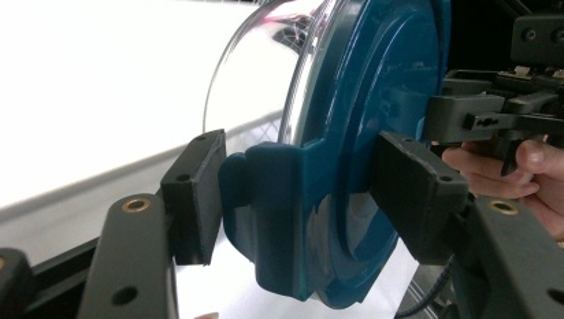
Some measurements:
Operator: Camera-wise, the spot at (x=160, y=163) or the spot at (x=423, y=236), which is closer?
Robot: the spot at (x=423, y=236)
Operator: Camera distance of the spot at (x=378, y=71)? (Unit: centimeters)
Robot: approx. 9.7 centimeters
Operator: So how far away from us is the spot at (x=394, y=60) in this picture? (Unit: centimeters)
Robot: approx. 10.7 centimeters
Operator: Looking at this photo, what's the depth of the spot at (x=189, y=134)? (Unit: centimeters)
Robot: approx. 44.5 centimeters
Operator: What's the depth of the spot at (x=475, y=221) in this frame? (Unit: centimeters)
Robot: approx. 7.0 centimeters
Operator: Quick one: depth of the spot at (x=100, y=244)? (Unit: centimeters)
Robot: approx. 6.1 centimeters
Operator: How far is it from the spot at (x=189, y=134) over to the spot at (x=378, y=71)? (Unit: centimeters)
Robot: approx. 38.8 centimeters
